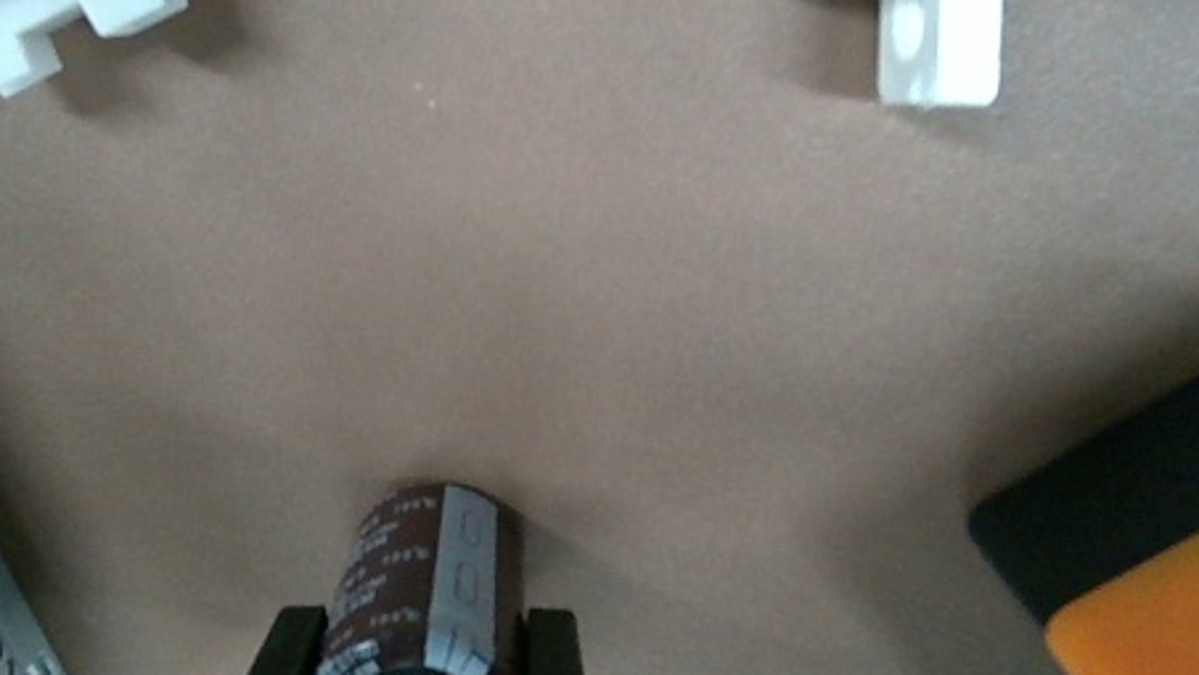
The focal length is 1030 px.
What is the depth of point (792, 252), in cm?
15.6
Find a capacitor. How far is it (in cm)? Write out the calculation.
Location: (416, 660)
Edges: (322, 653), (515, 648)
Size in the image = sqrt((515 - 322)^2 + (653 - 648)^2) = 193 px
Physical size: about 2.6 cm
Distance = focal length * physical size / size in the image = 1030 * 2.6 / 193 = 13.9 cm
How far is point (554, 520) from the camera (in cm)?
17.1
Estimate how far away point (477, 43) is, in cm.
15.0
